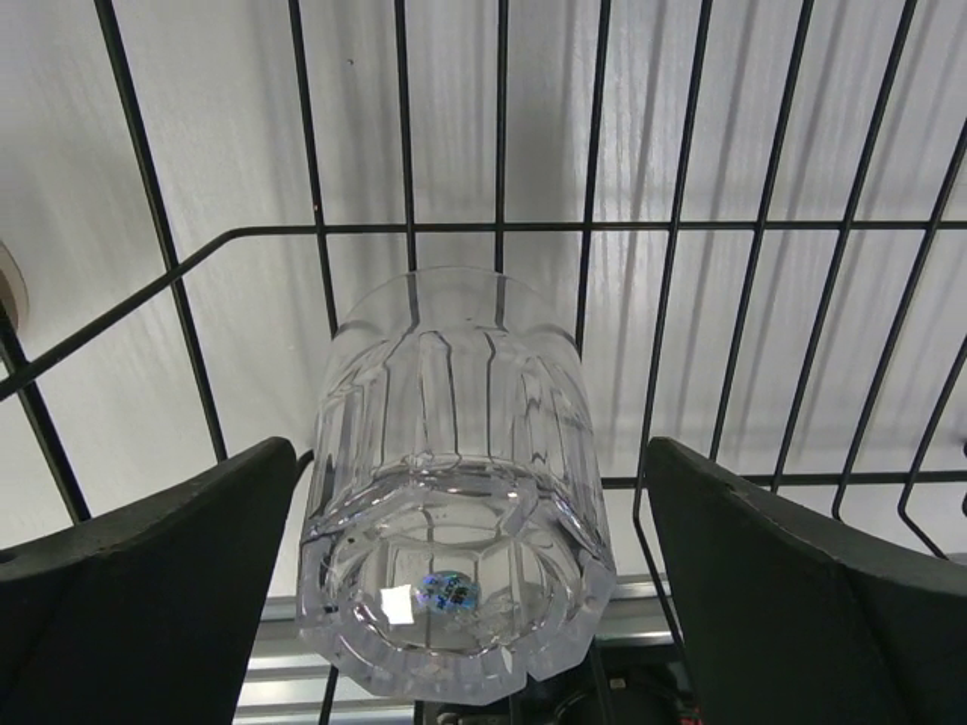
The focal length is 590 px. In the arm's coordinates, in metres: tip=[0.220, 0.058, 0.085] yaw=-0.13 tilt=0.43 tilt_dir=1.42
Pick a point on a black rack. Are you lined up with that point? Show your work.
Black rack: at (24, 370)
Spot straight below the gripper: (468, 448)
Gap right in the image ≈ -0.075 m
Gap up in the image ≈ 0.039 m
Image right, in the arm's axes = (cos(yaw), sin(yaw)) = (cos(-0.13), sin(-0.13)) = (0.992, -0.130)
Image up, in the arm's axes = (-sin(yaw), cos(yaw)) = (0.130, 0.992)
Move = gap right × image right + gap up × image up = -0.075 × (0.992, -0.130) + 0.039 × (0.130, 0.992) = (-0.069, 0.048) m
Goal = tip + move = (0.220, 0.058) + (-0.069, 0.048) = (0.151, 0.106) m
Length of the move = √((-0.069)² + 0.048²) = 0.084 m
Lined up (within 0.02 m)? 0.084 ≥ 0.02, so no
